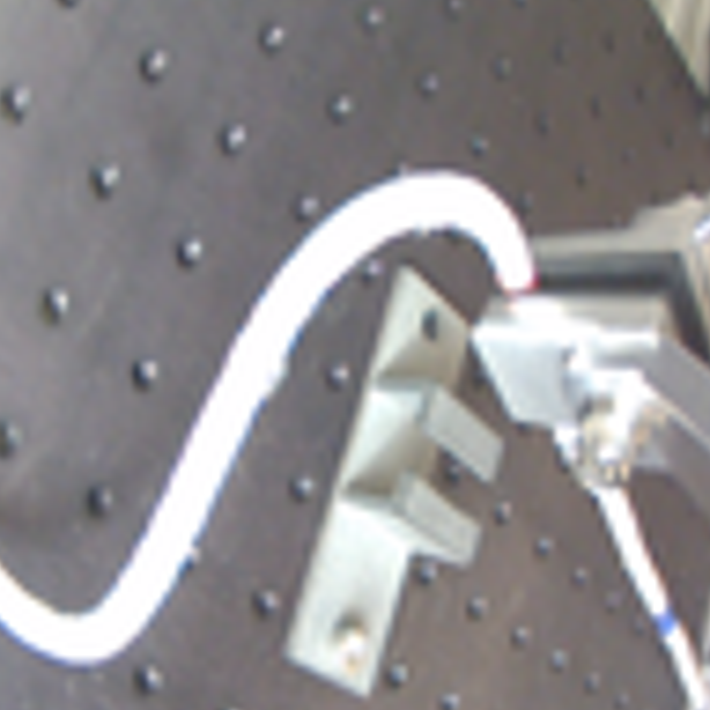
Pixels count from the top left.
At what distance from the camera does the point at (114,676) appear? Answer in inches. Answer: That's 6.8 inches.
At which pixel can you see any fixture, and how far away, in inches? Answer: (403,499), 7.5 inches
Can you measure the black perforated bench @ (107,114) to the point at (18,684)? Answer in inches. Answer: 3.9 inches or so.
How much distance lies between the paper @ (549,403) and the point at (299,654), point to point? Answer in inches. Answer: This photo doesn't show any paper.
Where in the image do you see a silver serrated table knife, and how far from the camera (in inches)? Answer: I can't tell, because I don't see any silver serrated table knife.
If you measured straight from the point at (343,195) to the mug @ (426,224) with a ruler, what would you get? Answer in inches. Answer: I don't see any mug in this image.
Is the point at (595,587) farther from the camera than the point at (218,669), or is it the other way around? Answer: It's the point at (595,587).
